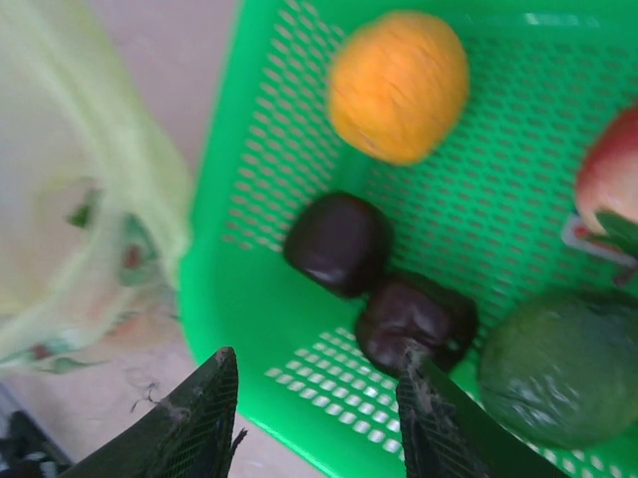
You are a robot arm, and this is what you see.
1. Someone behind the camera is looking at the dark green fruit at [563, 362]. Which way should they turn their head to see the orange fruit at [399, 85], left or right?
Left
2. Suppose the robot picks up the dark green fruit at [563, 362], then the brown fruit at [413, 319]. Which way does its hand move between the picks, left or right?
Left
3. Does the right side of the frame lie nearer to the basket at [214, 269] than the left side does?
No
